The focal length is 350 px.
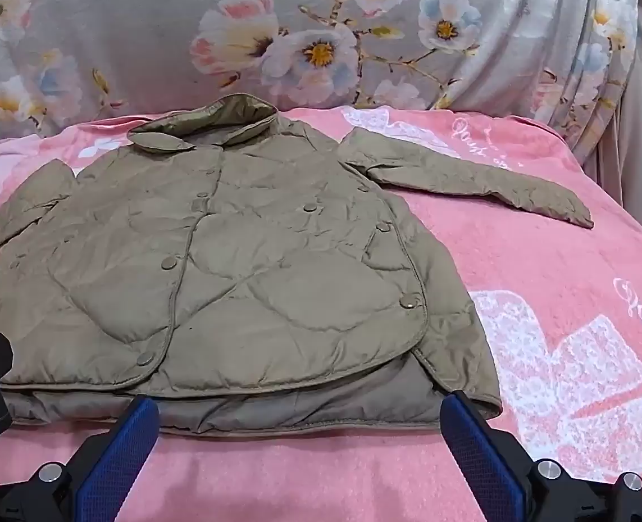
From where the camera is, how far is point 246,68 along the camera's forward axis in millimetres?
634

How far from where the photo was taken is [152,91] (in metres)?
0.635

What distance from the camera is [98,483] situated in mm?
56

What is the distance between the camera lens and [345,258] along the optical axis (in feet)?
0.917

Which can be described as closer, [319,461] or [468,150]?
[319,461]

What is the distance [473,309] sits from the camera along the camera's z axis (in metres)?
0.246

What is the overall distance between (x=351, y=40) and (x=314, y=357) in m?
0.708

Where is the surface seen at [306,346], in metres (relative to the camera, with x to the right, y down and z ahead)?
(-0.008, 0.052, 0.206)

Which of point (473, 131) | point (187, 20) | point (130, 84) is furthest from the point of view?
point (473, 131)

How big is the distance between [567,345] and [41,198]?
2.236 feet

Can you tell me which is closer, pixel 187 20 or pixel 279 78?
pixel 187 20

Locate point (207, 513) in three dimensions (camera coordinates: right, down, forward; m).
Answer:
(-0.060, 0.134, 0.142)

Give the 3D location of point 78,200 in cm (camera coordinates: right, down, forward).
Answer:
(-33.6, -9.5, 39.7)

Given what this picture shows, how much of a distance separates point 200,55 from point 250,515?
0.742 meters

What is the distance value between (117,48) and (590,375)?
35.36 inches

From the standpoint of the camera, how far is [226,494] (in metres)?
0.153

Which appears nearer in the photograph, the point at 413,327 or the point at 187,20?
the point at 413,327

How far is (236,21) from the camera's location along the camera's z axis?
54.6cm

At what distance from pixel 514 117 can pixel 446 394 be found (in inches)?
33.72

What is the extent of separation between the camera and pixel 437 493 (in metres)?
0.155

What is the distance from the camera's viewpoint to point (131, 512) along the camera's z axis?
0.440ft

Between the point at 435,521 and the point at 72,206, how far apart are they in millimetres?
521

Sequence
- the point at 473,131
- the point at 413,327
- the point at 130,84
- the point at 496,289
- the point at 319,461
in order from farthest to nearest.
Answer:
the point at 473,131
the point at 130,84
the point at 496,289
the point at 413,327
the point at 319,461
